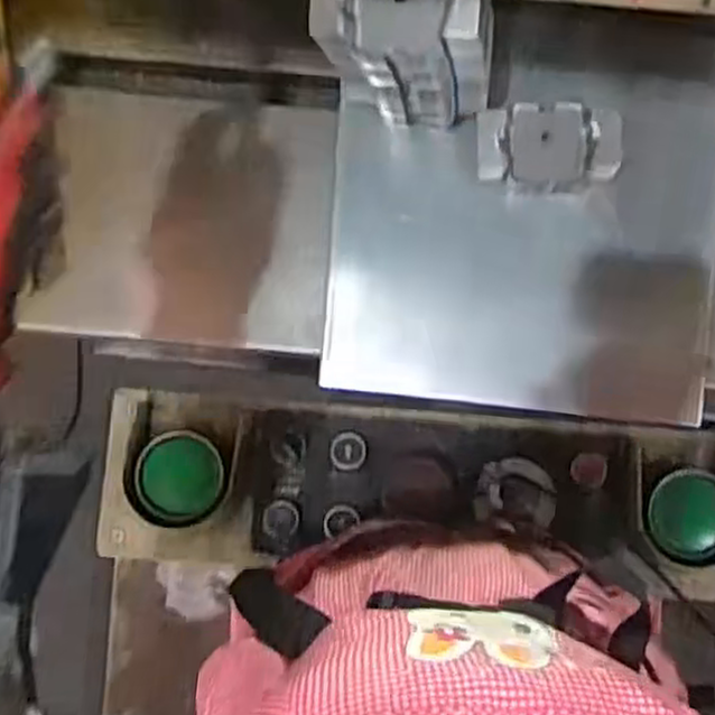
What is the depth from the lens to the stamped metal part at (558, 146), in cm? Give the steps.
Edge pixels: (476, 146), (622, 146)
Actual span parallel to the image plane ≈ 9.5 cm
Apparent span = 622 − 476 = 146 px
Focal length ≈ 860 px
Distance from the camera = focal length × actual span ÷ apparent span = 860 × 9.5 ÷ 146 = 56.0 cm
